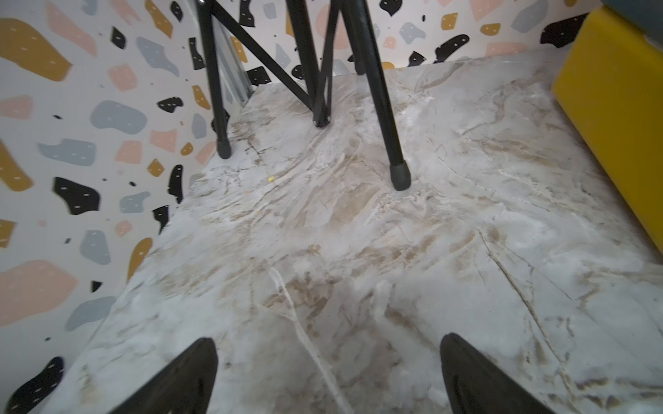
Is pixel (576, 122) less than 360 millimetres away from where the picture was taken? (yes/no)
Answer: Yes.
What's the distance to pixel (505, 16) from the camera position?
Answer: 332 millimetres.
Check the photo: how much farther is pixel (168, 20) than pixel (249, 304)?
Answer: 146 millimetres.
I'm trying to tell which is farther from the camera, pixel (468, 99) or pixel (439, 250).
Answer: Pixel (468, 99).
